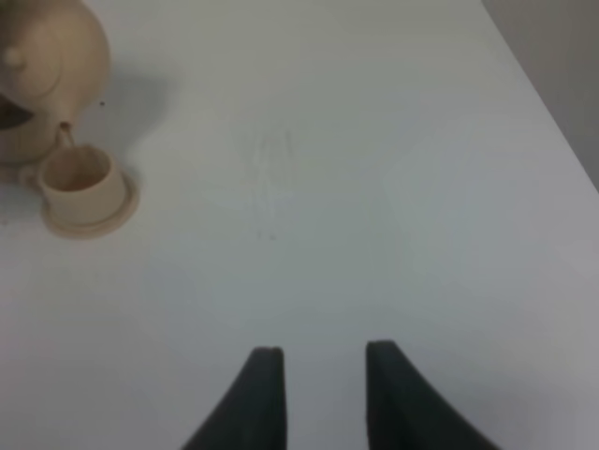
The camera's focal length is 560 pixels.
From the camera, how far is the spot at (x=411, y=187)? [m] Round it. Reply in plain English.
The spot at (x=411, y=187) has a depth from the camera of 0.44 metres.
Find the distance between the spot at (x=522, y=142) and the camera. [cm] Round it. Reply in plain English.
The distance from the camera to the spot at (x=522, y=142) is 47 centimetres.
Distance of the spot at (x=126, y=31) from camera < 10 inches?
no
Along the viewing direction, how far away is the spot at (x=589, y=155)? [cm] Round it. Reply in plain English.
The spot at (x=589, y=155) has a depth from the camera of 47 centimetres.
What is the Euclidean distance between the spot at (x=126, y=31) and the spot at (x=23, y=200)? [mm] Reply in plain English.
In the real scene, the spot at (x=126, y=31) and the spot at (x=23, y=200) are separated by 231 millimetres, point to point.
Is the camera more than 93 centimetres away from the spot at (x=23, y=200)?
no
